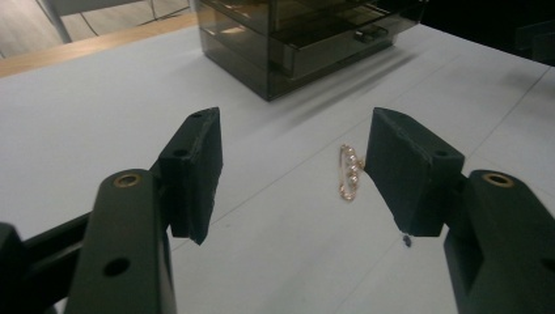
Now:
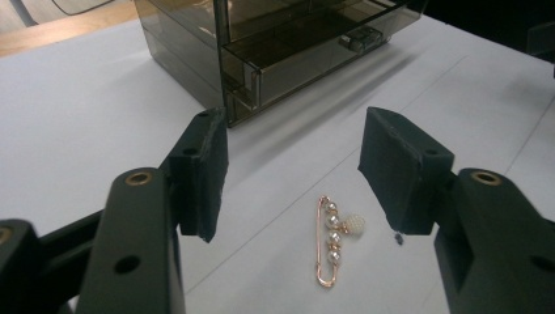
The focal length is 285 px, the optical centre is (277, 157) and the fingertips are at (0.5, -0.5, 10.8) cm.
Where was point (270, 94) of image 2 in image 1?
[302, 71]
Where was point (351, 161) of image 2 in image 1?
[363, 126]
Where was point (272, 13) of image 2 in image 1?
[304, 14]
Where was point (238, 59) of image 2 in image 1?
[281, 43]
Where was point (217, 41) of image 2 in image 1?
[268, 28]
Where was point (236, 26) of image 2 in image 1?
[280, 20]
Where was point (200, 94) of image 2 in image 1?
[245, 77]
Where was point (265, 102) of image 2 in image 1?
[299, 76]
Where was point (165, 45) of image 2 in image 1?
[220, 40]
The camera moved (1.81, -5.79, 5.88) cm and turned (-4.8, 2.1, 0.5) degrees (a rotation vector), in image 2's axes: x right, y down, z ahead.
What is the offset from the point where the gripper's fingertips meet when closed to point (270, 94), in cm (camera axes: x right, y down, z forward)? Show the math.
In image 1: (302, 71)
Lens distortion: small
With the camera's turn undone = (302, 71) rotated by (4.8, -2.1, -0.5) degrees = (291, 44)
Parallax in y = 44 - 94 = -50 px
Pixels from centre = 44 - 157 = -113 px
Depth = (focal length × move down - pixels from centre × move ahead) / parallax = (285 × (-5.79) - (-113) × 5.88) / (-50) = (-1650.15 - (-664.44)) / (-50) = -985.71 / (-50) = 19.7 cm
Right of the camera = (x - centre x) × depth / focal length = (270 - 277) × 19.7 / 285 = -0.5 cm
Down from the camera = (y - centre y) × depth / focal length = (94 - 157) × 19.7 / 285 = -4.4 cm
Offset = (right, down, depth) - fingertips = (-0.5, -4.4, 19.7) - (0.5, -0.5, 10.8) = (-1.0, -3.9, 8.9) cm
Is that point where the fingertips would close? no
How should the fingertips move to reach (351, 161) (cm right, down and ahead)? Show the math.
In image 1: (363, 126)
Lens distortion: small
With the camera's turn undone = (363, 126) rotated by (4.8, -2.1, -0.5) degrees = (352, 101)
Parallax in y = 101 - 161 = -60 px
Pixels from centre = 101 - 157 = -56 px
Depth = (focal length × move down - pixels from centre × move ahead) / parallax = (285 × (-5.79) - (-56) × 5.88) / (-60) = (-1650.15 - (-329.28)) / (-60) = -1320.87 / (-60) = 22.0 cm
Right of the camera = (x - centre x) × depth / focal length = (351 - 277) × 22.0 / 285 = 5.7 cm
Down from the camera = (y - centre y) × depth / focal length = (161 - 157) × 22.0 / 285 = 0.3 cm
Offset = (right, down, depth) - fingertips = (5.7, 0.3, 22.0) - (0.5, -0.5, 10.8) = (5.2, 0.8, 11.2) cm
Is that point where the fingertips would close? no
